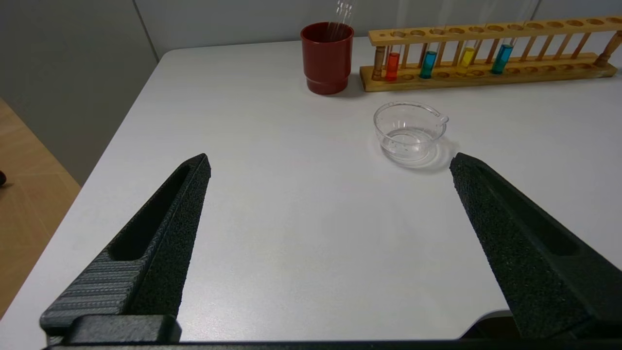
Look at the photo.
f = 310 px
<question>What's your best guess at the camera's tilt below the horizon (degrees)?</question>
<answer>46 deg</answer>
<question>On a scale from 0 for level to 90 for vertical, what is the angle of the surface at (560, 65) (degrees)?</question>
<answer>3 deg</answer>
